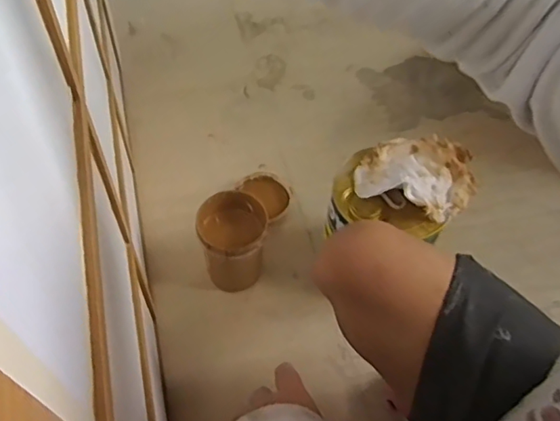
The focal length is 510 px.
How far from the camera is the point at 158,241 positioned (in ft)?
2.990

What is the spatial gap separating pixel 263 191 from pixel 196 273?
8.17 inches

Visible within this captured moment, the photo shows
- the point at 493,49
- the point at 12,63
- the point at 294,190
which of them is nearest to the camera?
the point at 12,63

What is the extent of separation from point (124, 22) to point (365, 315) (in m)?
1.070

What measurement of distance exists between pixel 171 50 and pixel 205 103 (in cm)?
21.5

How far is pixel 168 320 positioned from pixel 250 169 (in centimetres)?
35.7

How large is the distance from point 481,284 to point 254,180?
21.15 inches

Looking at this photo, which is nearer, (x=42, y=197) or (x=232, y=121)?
(x=42, y=197)

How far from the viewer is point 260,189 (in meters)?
0.989

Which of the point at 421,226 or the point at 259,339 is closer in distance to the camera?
the point at 421,226

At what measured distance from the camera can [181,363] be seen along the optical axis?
2.542 ft

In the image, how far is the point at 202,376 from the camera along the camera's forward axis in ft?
2.511

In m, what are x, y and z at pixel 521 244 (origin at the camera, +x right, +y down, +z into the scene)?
(0.416, 0.061, 0.947)

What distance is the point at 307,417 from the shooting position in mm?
346

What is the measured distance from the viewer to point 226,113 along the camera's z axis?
110.3 centimetres

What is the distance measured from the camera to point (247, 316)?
830 millimetres

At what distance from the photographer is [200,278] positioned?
0.889m

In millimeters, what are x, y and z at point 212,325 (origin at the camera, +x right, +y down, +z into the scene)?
(-112, 187, 817)

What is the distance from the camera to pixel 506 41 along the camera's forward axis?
1.088ft

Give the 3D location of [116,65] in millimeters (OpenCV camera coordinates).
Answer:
(-373, -327, 1138)

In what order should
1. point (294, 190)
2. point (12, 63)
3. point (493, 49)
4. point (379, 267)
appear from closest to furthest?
1. point (12, 63)
2. point (493, 49)
3. point (379, 267)
4. point (294, 190)

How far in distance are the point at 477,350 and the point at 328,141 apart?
2.061ft

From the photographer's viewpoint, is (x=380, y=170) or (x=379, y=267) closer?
(x=379, y=267)
